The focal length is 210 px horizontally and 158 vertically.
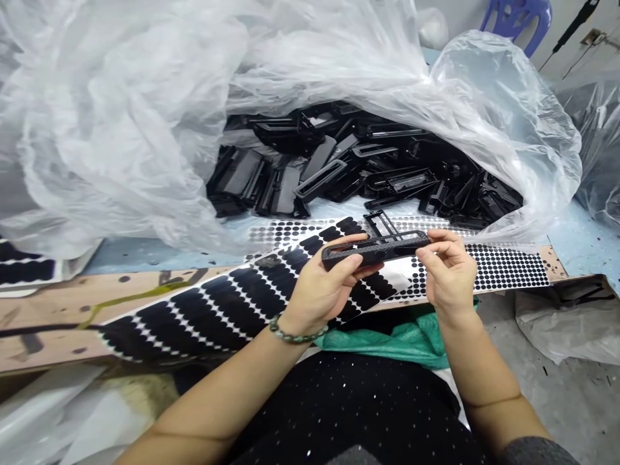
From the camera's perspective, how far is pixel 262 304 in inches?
16.04

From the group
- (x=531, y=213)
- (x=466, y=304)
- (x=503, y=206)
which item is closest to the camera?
(x=466, y=304)

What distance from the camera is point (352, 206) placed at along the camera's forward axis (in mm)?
468

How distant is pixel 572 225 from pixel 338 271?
665 millimetres

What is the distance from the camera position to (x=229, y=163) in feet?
1.687

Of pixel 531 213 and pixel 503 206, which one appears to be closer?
pixel 531 213

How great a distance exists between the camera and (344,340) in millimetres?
407

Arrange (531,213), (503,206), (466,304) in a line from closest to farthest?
1. (466,304)
2. (531,213)
3. (503,206)

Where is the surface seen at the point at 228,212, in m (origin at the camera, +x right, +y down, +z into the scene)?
(-0.131, -0.049, 0.496)

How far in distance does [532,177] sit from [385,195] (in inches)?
13.78

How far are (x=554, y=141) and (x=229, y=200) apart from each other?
0.712 metres

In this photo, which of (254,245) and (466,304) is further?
(254,245)

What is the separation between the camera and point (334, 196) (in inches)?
18.52

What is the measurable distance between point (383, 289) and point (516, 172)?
1.473 feet

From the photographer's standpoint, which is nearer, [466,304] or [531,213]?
[466,304]

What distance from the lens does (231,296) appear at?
1.402ft

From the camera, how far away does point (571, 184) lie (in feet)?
0.929

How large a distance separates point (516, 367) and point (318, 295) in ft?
4.589

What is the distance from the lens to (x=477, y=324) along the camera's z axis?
0.615 feet

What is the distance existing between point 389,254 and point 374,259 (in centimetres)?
1.8

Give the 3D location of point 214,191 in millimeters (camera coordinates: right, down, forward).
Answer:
(-151, -97, 499)

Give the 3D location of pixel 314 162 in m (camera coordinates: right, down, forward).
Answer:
(0.009, -0.180, 0.448)

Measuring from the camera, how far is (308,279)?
0.248 m
